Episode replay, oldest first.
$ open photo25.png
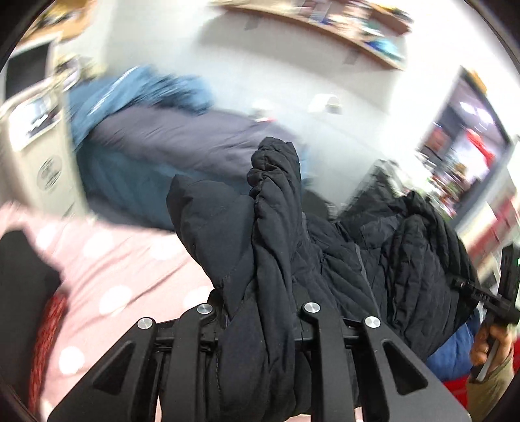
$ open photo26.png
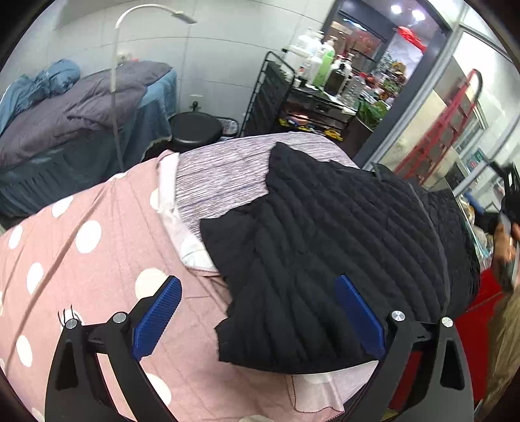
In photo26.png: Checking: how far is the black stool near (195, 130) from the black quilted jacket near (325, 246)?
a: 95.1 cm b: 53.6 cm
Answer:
a
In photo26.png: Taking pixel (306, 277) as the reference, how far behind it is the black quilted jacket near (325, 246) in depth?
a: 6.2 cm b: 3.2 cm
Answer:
b
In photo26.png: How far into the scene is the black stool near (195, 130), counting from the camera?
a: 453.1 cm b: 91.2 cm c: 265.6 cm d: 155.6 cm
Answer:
b
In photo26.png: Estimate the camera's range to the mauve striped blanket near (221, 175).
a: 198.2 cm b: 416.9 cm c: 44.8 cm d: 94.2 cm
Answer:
c
